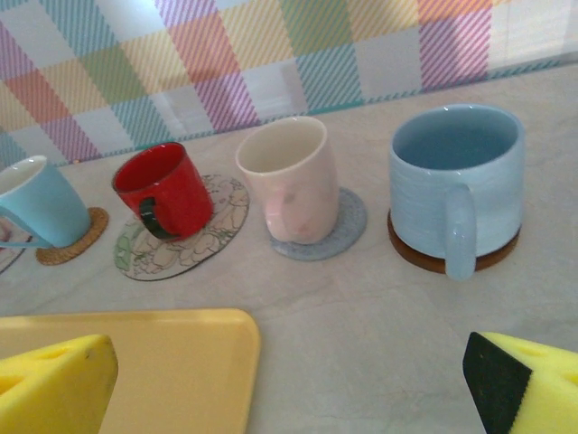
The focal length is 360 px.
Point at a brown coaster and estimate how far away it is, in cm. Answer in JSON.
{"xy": [49, 257], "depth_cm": 47.4}
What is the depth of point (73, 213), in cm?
46.3
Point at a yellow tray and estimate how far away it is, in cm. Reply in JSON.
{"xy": [187, 362], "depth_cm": 29.9}
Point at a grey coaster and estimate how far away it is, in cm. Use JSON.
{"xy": [352, 219], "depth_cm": 35.7}
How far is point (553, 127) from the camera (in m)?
0.373
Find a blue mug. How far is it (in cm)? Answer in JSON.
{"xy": [39, 199], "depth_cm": 42.1}
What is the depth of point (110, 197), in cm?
55.2
